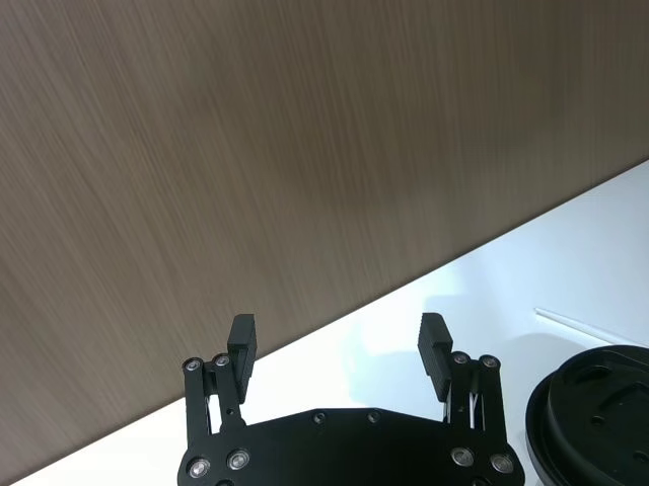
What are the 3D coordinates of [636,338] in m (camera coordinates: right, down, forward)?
(0.250, 0.075, 0.315)

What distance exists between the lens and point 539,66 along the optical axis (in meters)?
0.461

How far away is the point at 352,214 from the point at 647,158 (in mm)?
498

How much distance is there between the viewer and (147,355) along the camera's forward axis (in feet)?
1.201

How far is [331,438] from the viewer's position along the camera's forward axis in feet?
0.399

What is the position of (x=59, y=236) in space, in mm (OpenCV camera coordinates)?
(-206, -7, 308)

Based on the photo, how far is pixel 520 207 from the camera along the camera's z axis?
1.696 ft

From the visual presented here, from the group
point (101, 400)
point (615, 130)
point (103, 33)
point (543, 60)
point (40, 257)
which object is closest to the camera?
point (103, 33)

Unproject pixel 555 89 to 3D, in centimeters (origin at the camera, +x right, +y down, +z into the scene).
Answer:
(28.2, -19.0, 48.1)

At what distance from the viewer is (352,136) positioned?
0.389 m

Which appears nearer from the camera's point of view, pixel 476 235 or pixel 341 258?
pixel 341 258

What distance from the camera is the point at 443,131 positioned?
432 millimetres

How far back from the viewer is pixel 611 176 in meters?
0.572

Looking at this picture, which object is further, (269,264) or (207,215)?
(269,264)

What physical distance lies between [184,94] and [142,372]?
250mm

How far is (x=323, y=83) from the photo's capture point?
0.362m

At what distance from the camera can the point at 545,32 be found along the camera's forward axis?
44.8 centimetres

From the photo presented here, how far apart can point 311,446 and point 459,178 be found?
40.2cm

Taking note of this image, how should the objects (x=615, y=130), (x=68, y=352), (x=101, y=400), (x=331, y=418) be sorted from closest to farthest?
(x=331, y=418)
(x=68, y=352)
(x=101, y=400)
(x=615, y=130)

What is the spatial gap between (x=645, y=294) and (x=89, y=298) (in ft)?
1.589

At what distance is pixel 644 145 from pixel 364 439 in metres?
0.681

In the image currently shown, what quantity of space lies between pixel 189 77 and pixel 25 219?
0.163 m

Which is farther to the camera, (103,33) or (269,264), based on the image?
(269,264)
